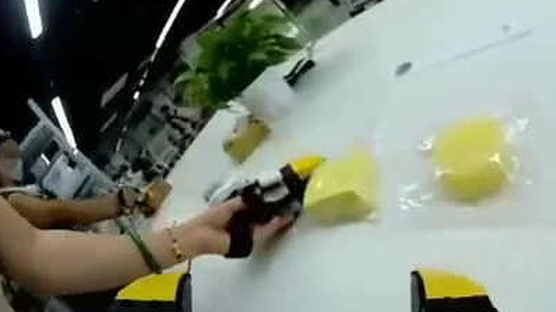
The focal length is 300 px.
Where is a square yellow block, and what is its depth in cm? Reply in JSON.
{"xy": [340, 196], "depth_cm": 34.1}
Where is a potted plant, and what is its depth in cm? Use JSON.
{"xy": [252, 44], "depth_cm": 76.9}
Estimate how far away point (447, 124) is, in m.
0.34
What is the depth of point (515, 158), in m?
0.23
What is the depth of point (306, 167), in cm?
42.2
